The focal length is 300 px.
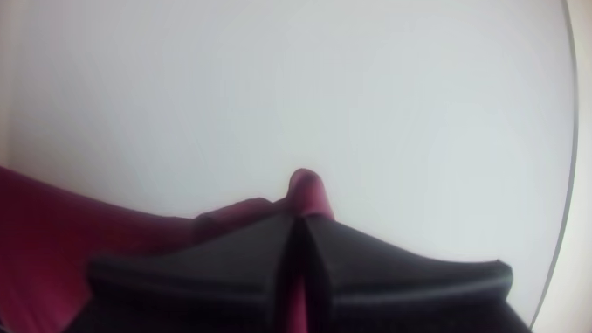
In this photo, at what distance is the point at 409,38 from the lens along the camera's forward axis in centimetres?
54.8

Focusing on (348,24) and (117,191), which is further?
(117,191)

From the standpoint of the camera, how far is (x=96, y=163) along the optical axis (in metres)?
0.67

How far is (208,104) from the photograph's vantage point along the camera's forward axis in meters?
0.61

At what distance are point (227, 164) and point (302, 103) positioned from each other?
0.20 metres

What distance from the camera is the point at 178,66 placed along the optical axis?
0.61 m

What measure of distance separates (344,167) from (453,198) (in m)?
0.25

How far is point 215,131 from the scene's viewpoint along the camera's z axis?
62.1cm

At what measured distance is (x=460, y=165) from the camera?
1.877 ft

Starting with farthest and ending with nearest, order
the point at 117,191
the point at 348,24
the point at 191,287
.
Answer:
1. the point at 117,191
2. the point at 348,24
3. the point at 191,287

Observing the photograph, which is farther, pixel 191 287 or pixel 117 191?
pixel 117 191

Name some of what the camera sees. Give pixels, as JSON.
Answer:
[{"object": "t-shirt", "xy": [48, 246]}]

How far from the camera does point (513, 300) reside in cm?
59.7

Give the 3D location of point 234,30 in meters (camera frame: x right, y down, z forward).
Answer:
(-0.134, -0.289, 0.585)

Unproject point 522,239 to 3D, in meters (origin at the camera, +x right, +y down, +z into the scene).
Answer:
(0.558, 0.195, 0.574)

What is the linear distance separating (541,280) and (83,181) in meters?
1.31

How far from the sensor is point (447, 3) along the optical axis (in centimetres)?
52.3

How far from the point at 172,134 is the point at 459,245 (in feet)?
2.29
